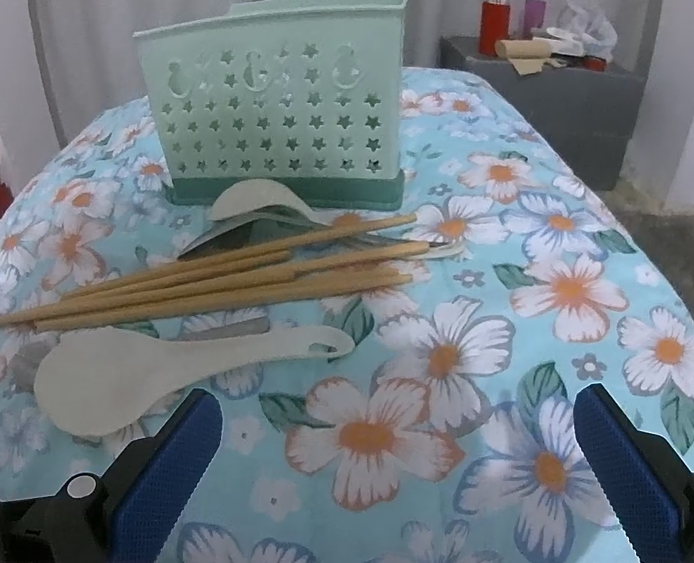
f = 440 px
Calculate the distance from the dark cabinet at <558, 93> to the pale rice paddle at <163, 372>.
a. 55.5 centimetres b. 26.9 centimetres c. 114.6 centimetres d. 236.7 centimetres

c

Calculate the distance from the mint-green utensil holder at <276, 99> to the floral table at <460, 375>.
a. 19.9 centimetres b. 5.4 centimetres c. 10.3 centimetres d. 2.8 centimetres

a

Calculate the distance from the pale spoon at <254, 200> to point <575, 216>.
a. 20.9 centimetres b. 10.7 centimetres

a

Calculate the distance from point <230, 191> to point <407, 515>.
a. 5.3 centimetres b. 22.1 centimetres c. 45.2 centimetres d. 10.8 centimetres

b

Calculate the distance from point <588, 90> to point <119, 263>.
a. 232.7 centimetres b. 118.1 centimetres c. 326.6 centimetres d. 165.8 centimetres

b

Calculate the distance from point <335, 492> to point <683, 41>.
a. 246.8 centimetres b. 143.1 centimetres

b

